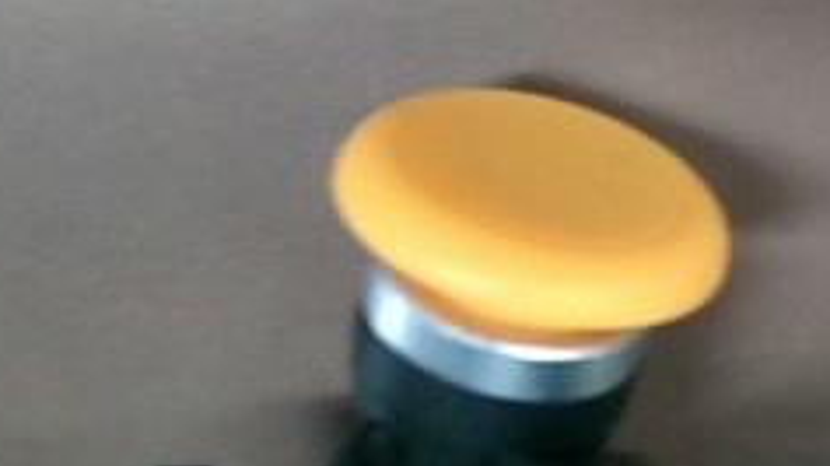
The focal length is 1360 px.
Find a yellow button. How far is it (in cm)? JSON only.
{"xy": [527, 211], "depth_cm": 12.2}
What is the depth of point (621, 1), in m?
0.151
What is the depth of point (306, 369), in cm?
17.3
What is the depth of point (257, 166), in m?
0.168
